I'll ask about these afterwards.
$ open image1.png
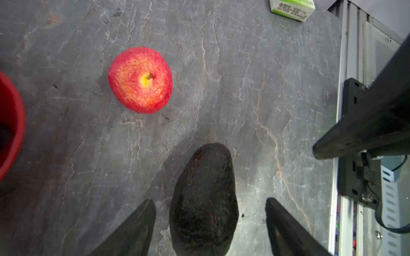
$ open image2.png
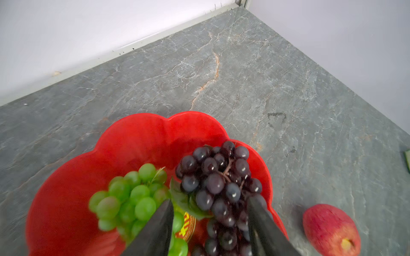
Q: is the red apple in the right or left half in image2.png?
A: Right
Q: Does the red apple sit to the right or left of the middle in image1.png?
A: Left
